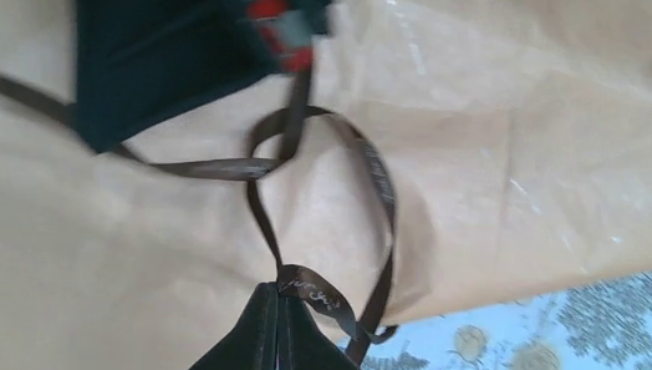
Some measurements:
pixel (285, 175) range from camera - 22.9 cm
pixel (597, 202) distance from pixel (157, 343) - 20.4 cm
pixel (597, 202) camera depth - 24.2 cm
